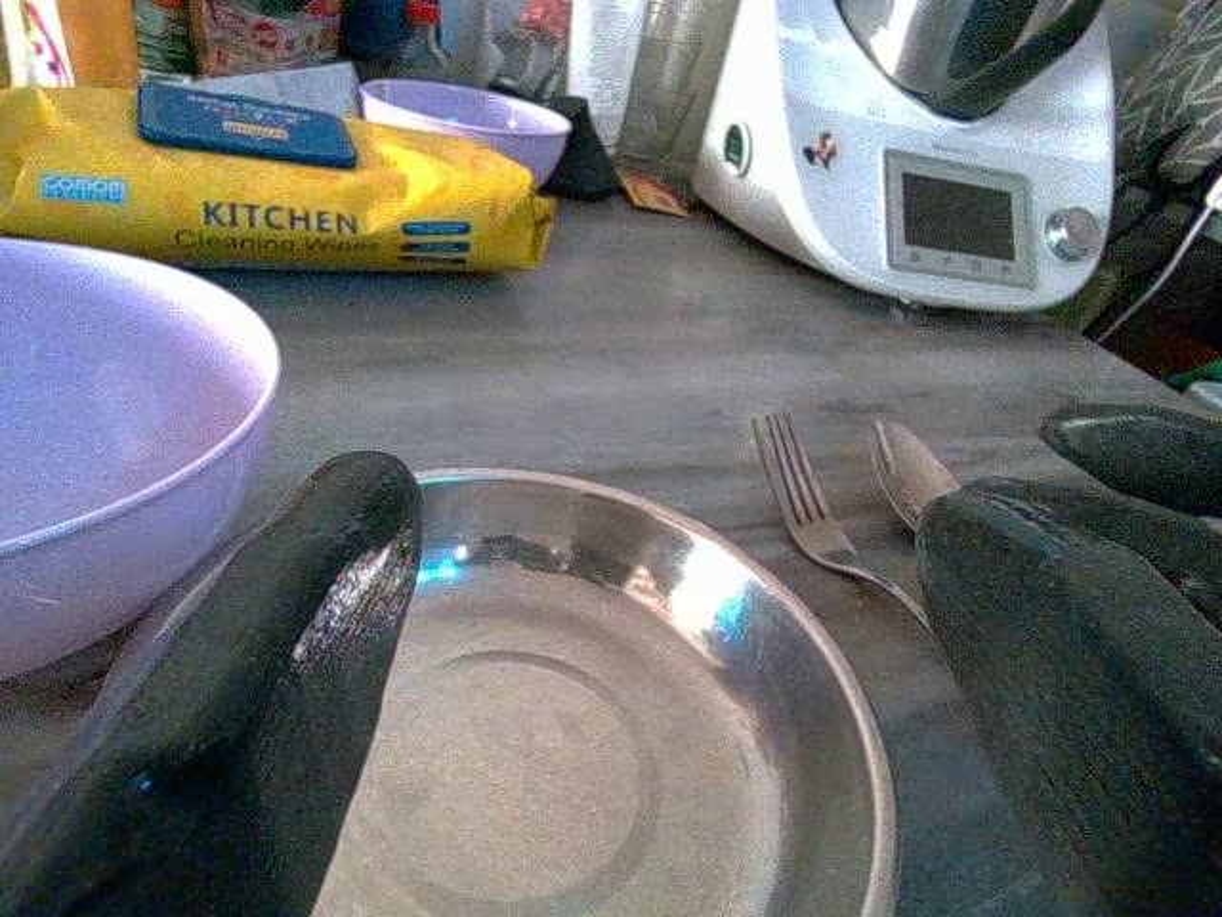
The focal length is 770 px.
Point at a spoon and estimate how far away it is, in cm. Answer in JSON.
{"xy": [909, 472], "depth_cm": 32.3}
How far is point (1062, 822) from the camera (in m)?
0.070
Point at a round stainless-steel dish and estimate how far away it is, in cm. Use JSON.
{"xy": [625, 726], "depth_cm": 20.8}
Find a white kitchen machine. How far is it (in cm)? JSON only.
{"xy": [909, 144], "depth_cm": 54.4}
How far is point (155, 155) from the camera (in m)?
0.336
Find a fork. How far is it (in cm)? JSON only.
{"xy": [812, 526], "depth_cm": 30.1}
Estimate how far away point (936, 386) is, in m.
0.454
